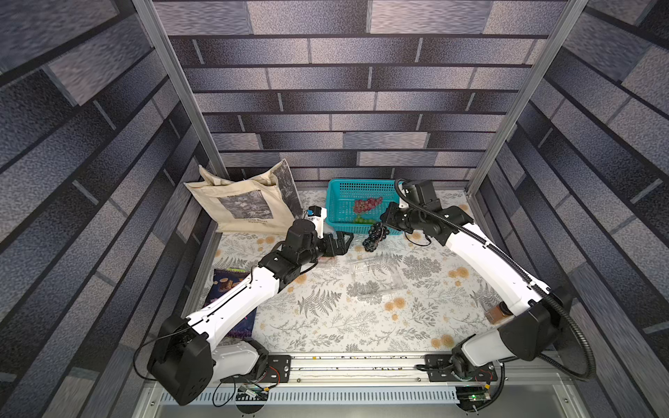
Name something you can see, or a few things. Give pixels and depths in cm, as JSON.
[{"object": "beige canvas tote bag", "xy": [269, 202], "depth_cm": 94.9}]
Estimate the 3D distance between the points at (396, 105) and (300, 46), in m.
0.396
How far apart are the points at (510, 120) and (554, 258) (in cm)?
52.5
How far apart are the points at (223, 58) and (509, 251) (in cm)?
125.6
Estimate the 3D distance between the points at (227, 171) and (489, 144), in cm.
118.2
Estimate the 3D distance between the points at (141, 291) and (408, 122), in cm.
106.5
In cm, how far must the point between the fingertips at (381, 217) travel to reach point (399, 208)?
10.3
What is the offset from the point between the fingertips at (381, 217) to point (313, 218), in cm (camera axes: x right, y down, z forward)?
-20.8, 0.2, -9.1
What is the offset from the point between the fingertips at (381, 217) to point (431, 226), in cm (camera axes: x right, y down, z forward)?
6.4, 1.6, -25.2
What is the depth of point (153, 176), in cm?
75.6
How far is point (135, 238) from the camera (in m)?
0.690
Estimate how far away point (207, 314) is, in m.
0.450
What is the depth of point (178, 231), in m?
0.885
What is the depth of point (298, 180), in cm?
124.4
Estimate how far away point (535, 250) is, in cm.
86.8
